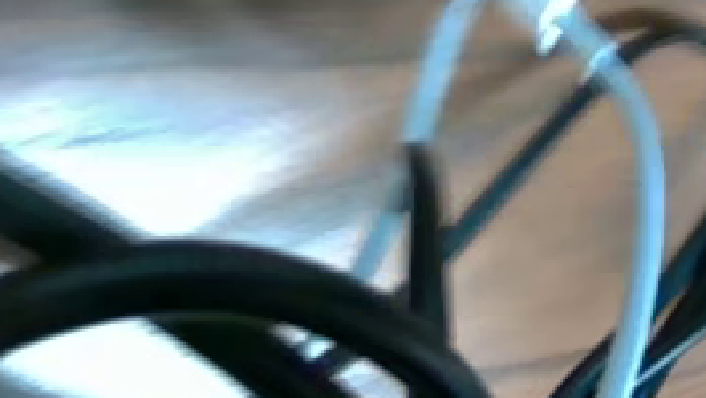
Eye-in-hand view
Q: What's the z-distance of the surface at column 423, row 62 from the camera in metres? Just the number.
A: 0.15
Q: From where this photo was taken, how far away is the surface at column 646, row 14 in metres? Just the number.
A: 0.16
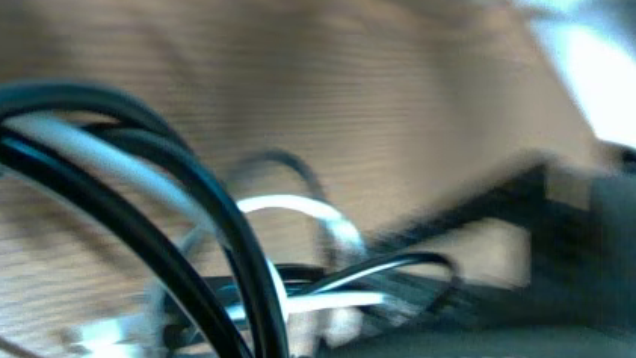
Q: What's the z-distance of the surface at column 537, row 311 from the camera in metres? Just the number.
A: 0.11
Q: From where this photo was taken, how far away is the surface at column 571, row 111 in metres? Just the number.
A: 0.65
